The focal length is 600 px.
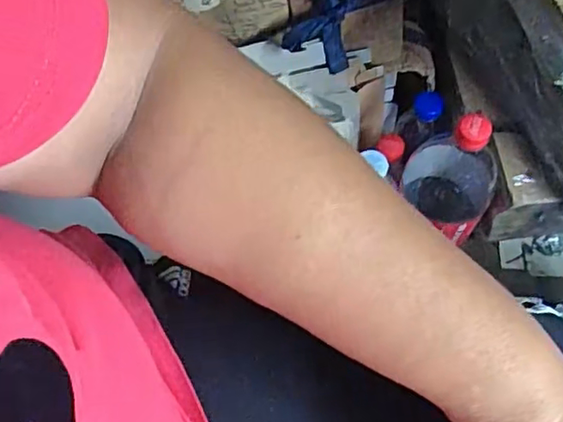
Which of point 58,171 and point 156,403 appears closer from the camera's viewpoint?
point 58,171

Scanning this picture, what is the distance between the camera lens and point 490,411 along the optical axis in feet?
0.701

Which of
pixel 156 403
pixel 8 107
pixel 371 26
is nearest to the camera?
pixel 8 107

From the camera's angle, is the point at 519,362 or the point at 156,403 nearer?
the point at 519,362

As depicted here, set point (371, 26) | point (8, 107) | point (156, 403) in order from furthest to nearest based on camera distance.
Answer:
point (371, 26)
point (156, 403)
point (8, 107)

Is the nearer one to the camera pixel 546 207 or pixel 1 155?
pixel 1 155

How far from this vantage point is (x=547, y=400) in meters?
0.212

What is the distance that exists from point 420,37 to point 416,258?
50.5 centimetres

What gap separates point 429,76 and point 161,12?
1.589 feet

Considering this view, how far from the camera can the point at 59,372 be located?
169mm

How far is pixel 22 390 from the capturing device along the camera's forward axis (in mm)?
154

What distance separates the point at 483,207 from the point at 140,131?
0.474 metres

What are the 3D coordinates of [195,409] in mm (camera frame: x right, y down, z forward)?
(-41, 93, 282)

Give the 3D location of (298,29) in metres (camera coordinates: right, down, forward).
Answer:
(0.016, -0.168, 0.556)

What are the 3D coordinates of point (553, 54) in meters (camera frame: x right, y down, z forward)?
(0.187, -0.108, 0.412)

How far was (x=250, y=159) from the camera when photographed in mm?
213

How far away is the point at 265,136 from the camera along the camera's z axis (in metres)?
0.213

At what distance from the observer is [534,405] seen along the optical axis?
0.693ft

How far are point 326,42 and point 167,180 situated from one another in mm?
398

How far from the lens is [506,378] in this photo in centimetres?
21.2

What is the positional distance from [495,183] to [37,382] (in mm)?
522

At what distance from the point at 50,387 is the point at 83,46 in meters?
0.104

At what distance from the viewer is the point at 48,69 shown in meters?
0.181
